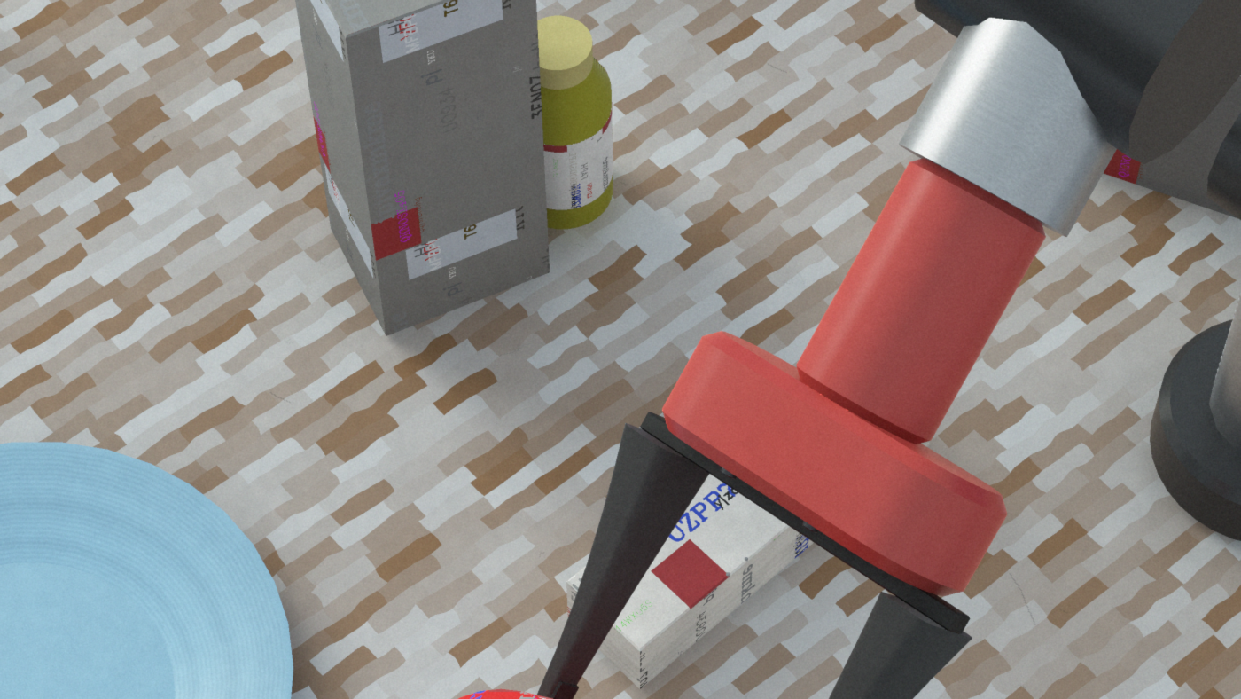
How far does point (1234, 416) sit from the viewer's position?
3.898ft

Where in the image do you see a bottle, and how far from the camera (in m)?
(574, 124), 1.248 m

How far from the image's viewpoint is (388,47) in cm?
112.1

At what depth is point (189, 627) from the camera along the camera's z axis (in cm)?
118.9

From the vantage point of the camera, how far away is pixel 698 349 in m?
0.876

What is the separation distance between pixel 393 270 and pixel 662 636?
0.203 metres

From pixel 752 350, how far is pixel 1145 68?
0.480 feet

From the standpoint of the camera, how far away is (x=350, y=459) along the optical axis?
1243mm

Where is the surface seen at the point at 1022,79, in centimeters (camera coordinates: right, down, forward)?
(11.5, -7.7, 82.8)

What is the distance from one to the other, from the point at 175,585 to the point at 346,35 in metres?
0.249

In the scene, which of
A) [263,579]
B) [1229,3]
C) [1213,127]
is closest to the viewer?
[1229,3]

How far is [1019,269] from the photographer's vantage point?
84.8 cm

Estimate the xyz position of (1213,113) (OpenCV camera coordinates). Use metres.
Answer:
(0.257, -0.103, 1.258)

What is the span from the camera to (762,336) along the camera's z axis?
4.185ft

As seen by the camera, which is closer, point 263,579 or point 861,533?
point 861,533

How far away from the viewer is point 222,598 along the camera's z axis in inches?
46.86

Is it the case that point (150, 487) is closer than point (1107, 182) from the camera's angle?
Yes

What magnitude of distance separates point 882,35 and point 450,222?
258mm
